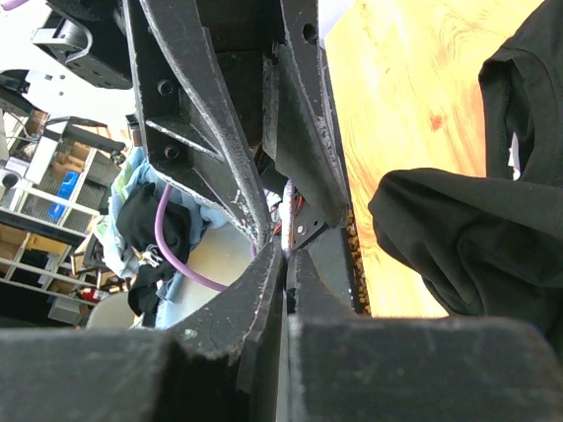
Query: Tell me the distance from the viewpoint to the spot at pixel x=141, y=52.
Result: 16.8 centimeters
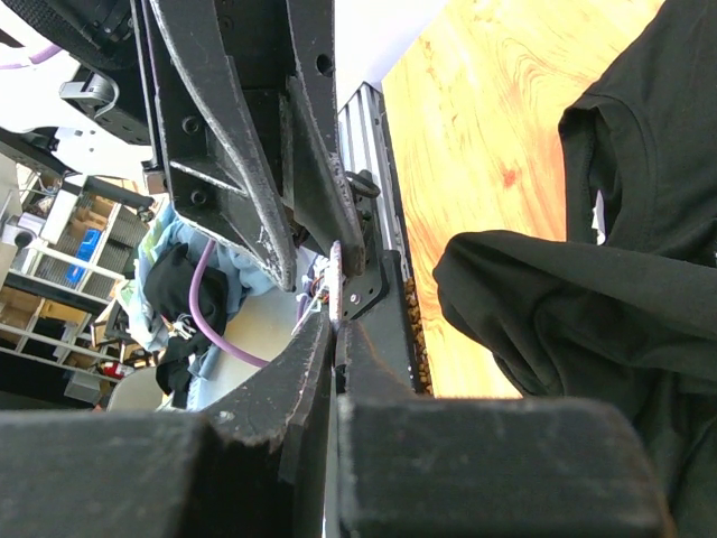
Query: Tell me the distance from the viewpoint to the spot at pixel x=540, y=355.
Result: 21.1 centimeters
